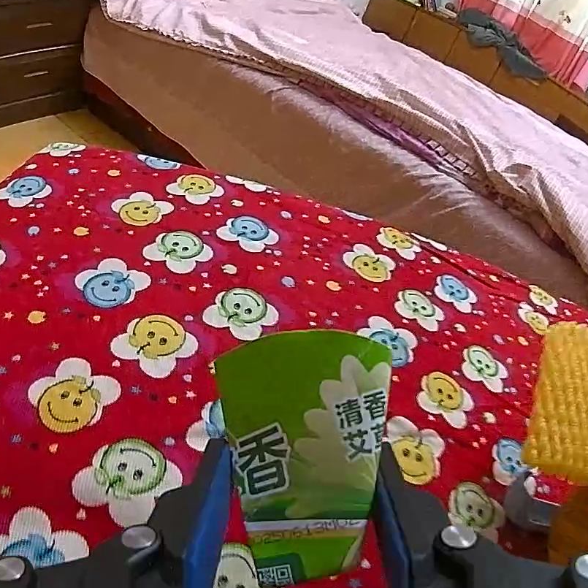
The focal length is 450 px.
Q: Could a parallel gripper set to 1.6 cm close around the green carton seen at (x=307, y=439)? Yes or no?
A: No
Q: What depth would a depth sensor at the camera report for the nightstand seen at (x=32, y=45)? Report lengths in cm. Reply in plain English.
A: The nightstand seen at (x=32, y=45) sits about 110.1 cm away.
Q: What is the depth value of the green carton seen at (x=307, y=439)? Report lengths in cm. Reply in plain English.
A: Its depth is about 10.5 cm.
Q: Can you tell how far the red smiley tablecloth seen at (x=77, y=367) is from the camera? Report lengths in cm. Reply in plain English.
A: It's roughly 18.3 cm from the lens.
